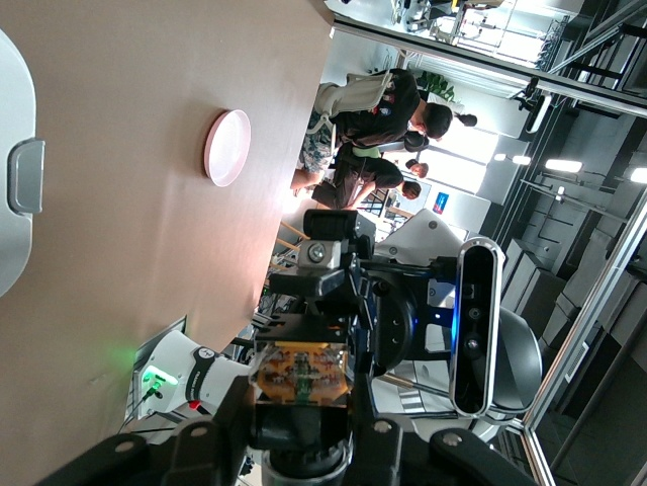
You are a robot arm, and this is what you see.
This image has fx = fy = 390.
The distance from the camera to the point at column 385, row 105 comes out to 2.34 m.
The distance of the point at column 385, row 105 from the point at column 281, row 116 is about 1.30 m.
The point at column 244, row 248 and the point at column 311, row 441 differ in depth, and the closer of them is the point at column 311, row 441.
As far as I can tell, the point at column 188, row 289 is 1.03 m from the camera.
